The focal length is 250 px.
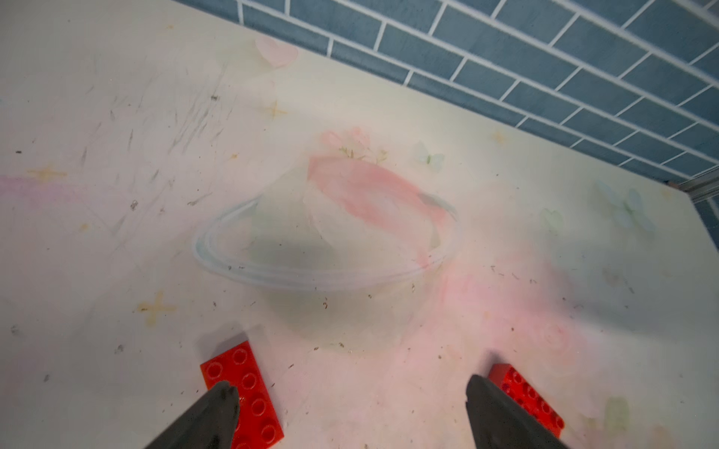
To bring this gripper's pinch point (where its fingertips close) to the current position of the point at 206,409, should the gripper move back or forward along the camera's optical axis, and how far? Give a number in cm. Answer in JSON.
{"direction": "back", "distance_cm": 2.0}

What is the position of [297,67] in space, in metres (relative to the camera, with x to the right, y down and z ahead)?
(-0.067, -0.203, 0.315)

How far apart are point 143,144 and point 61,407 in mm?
190

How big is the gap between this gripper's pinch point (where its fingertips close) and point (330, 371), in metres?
0.116

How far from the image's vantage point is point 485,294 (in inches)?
10.55

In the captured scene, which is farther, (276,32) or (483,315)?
(276,32)

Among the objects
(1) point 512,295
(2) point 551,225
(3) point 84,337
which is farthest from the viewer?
(2) point 551,225

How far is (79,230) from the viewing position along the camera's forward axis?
0.617ft

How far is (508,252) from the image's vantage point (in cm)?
30.0

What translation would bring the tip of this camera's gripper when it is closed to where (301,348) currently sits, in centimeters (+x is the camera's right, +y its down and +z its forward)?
(-4.0, 3.0, 10.5)

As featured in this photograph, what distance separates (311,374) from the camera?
195mm

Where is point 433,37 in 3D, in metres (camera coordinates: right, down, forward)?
(0.108, -0.250, 0.332)

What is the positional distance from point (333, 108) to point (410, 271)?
204 mm

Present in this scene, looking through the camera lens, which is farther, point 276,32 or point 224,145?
point 276,32

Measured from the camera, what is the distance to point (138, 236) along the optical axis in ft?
0.648

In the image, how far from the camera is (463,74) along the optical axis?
367mm

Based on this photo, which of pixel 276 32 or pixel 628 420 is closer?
pixel 628 420

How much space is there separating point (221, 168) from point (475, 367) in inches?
11.62

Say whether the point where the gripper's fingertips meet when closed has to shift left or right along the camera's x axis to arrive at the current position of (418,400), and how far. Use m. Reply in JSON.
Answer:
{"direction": "right", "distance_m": 0.056}

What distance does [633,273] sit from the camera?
0.354 meters

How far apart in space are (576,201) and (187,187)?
50.7cm

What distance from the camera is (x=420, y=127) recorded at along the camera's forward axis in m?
0.339

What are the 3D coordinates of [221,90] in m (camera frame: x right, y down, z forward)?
(-0.140, -0.151, 0.271)

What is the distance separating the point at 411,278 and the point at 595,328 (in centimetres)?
24.0

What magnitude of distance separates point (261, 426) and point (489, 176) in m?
0.360

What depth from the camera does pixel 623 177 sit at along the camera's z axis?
0.441m

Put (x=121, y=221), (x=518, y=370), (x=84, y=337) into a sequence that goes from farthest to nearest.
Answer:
1. (x=518, y=370)
2. (x=121, y=221)
3. (x=84, y=337)
